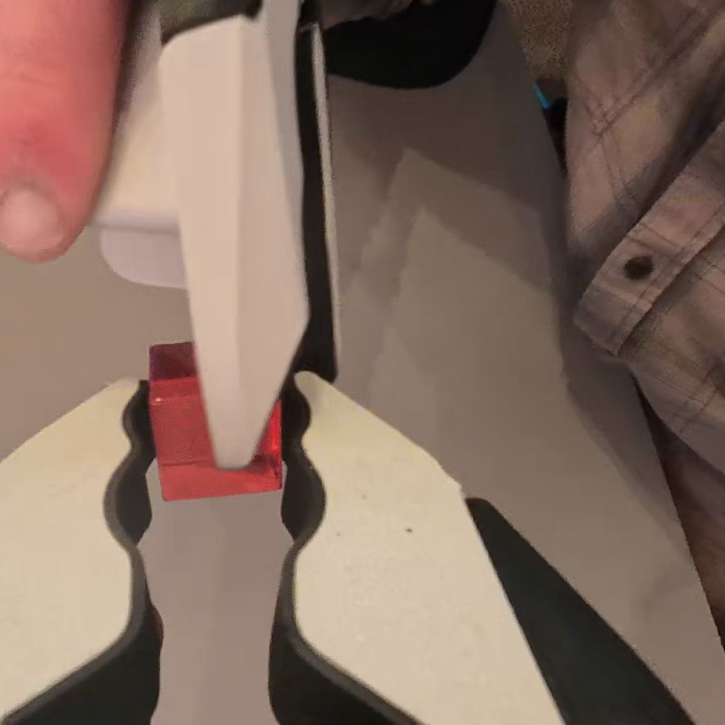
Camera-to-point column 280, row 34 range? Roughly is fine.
~0.10 metres
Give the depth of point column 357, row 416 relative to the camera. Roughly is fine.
~0.11 metres
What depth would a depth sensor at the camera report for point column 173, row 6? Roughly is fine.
~0.09 metres
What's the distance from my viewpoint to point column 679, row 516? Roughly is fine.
~0.46 metres
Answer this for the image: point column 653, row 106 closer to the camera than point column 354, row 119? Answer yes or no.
yes
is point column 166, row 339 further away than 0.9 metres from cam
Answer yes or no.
no
